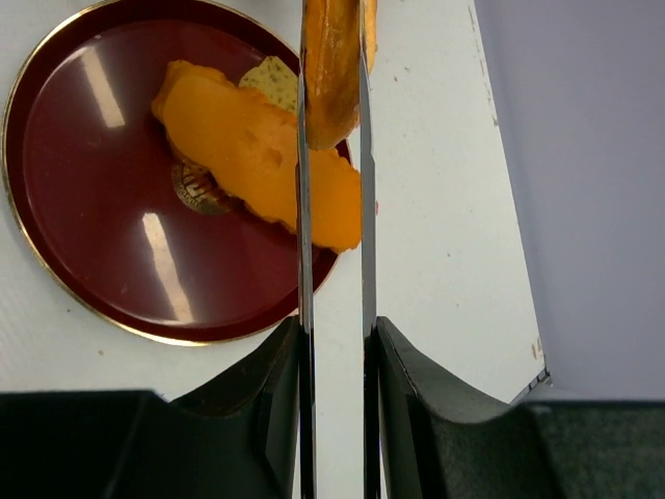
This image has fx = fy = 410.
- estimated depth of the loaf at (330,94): 0.146 m.
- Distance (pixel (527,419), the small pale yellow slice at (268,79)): 0.404 m.
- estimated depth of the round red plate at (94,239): 0.320 m.
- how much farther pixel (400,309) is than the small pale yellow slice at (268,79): 0.143 m.
